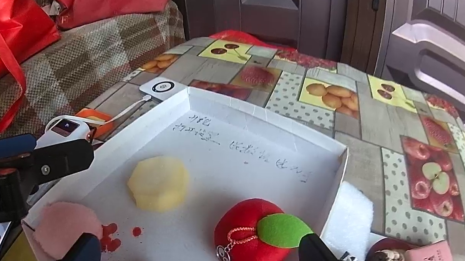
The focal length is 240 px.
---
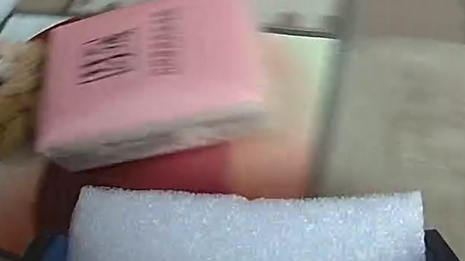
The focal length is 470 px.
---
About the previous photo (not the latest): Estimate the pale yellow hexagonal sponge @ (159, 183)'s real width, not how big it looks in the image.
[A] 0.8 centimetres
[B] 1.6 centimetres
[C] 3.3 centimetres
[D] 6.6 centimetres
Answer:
D
